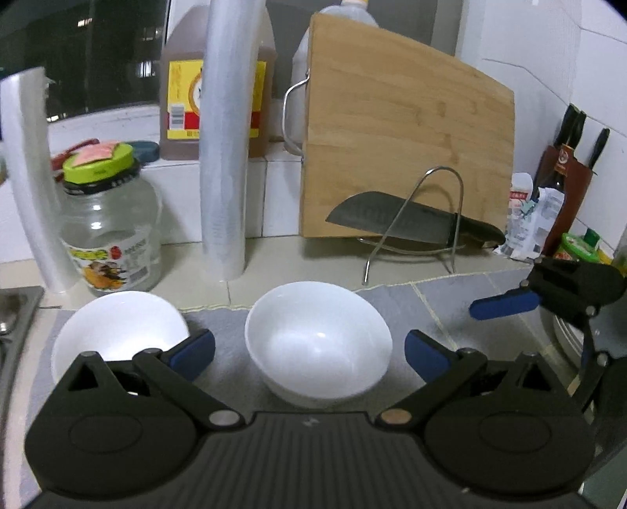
Question: Which is farther from the spot the photo was taken from, pixel <214, 154> or pixel <527, 361>?
A: pixel <214, 154>
B: pixel <527, 361>
Answer: A

Question: How much distance separates the camera from pixel <516, 248>?
A: 93.5 cm
B: 43.2 cm
Answer: B

Question: Is pixel <478, 168> at a shallower depth than pixel <297, 326>?
A: Yes
B: No
Answer: B

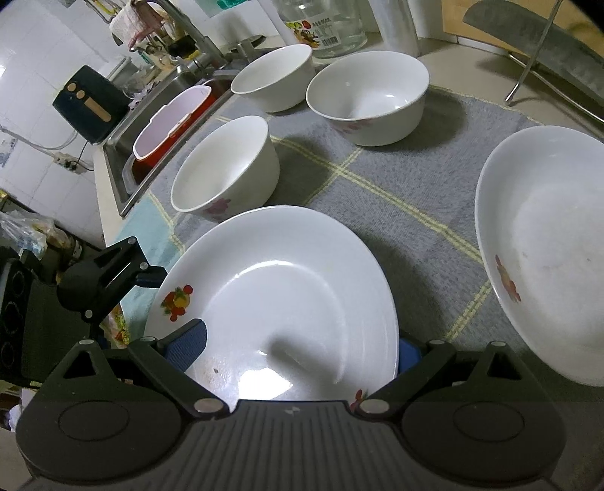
Question: Which is farther from the spot the photo was taken from, pixel <275, 71> or pixel <439, 107>?
A: pixel <275, 71>
B: pixel <439, 107>
Answer: A

Question: How much distance separates the camera from pixel <96, 397>?
A: 11.1 cm
B: 5.1 cm
Answer: B

Question: Is pixel <521, 247> at a shallower depth than pixel <116, 126>?
A: No
B: Yes
Answer: B

